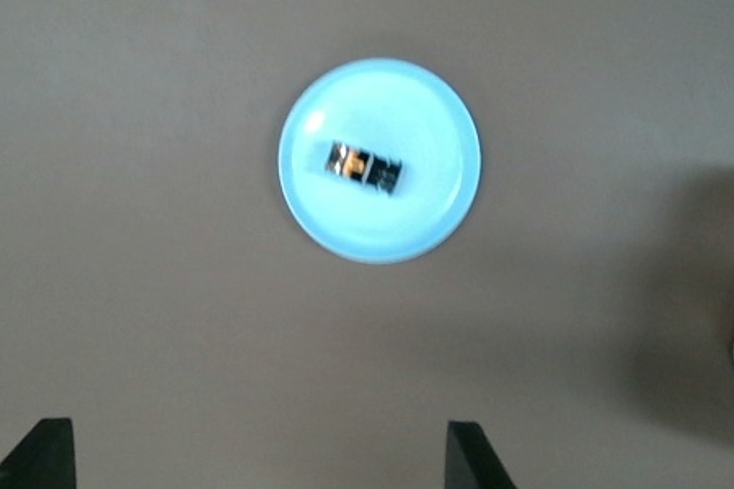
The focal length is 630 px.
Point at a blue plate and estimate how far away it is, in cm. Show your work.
Location: (387, 108)
Endpoints: (380, 59), (380, 263)
Size in pixels = 263 − 59 = 204 px
Actual size ≈ 19.0 cm
Distance from the camera = focal length × actual size / size in pixels = 630 × 19.0 / 204 = 58.7 cm
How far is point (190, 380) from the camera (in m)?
0.64
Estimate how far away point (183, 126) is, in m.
0.62
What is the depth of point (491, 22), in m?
0.58
